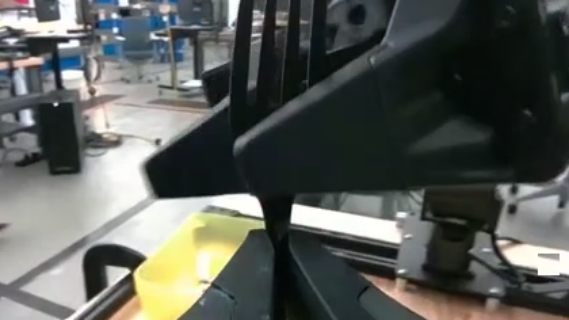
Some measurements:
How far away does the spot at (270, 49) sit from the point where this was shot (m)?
I'd say 0.105m.
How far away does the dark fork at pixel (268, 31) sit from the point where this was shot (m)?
I'd say 0.104m.
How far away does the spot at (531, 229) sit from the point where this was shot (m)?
I'd say 2.648m.
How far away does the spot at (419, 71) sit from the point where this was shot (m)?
I'd say 0.108m.
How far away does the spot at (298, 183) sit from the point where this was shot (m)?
I'd say 0.093m.
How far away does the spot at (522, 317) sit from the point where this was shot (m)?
I'd say 0.545m.
